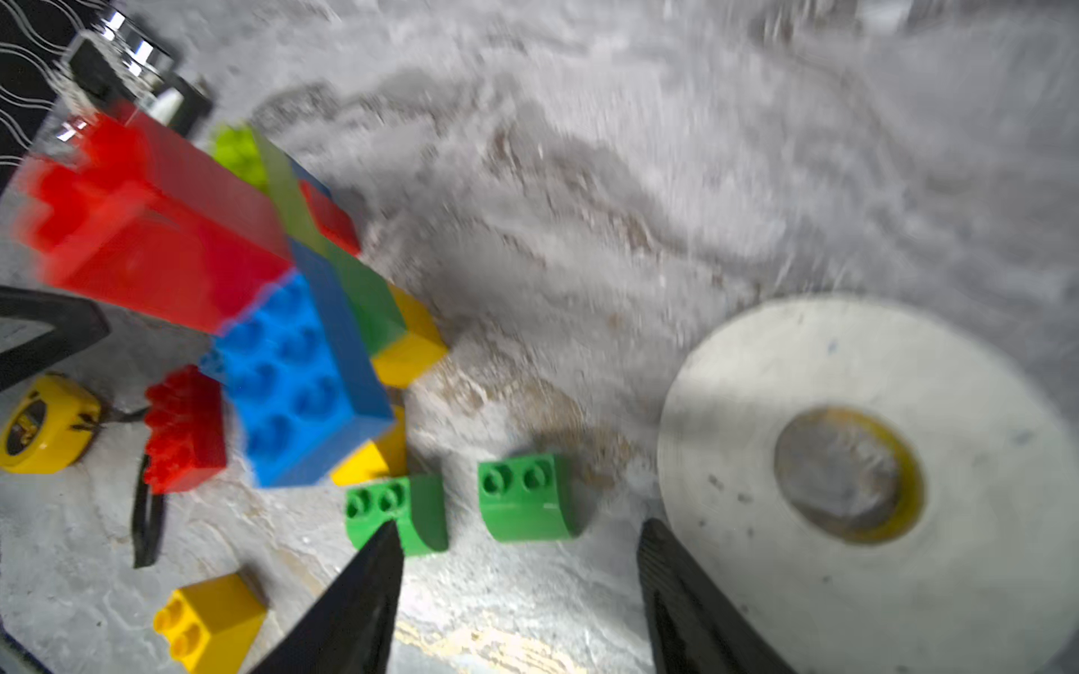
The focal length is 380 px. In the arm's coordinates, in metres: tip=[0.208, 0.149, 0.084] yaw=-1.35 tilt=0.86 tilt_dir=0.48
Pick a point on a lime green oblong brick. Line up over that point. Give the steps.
Lime green oblong brick: at (526, 499)
Spot straight below the gripper: (565, 525)
Gap right in the image ≈ -0.012 m
Gap up in the image ≈ 0.009 m
Image right, in the arm's axes = (cos(yaw), sin(yaw)) = (cos(-1.35), sin(-1.35)) = (0.219, -0.976)
Image up, in the arm's axes = (-sin(yaw), cos(yaw)) = (0.976, 0.219)
Move = gap right × image right + gap up × image up = -0.012 × (0.219, -0.976) + 0.009 × (0.976, 0.219) = (0.006, 0.014) m
New position = tip + move = (0.208, 0.149) + (0.006, 0.014) = (0.214, 0.163) m
Length of the move = √(0.006² + 0.014²) = 0.015 m
Lined up to begin with (within 0.02 m)? 0.015 < 0.02, so yes
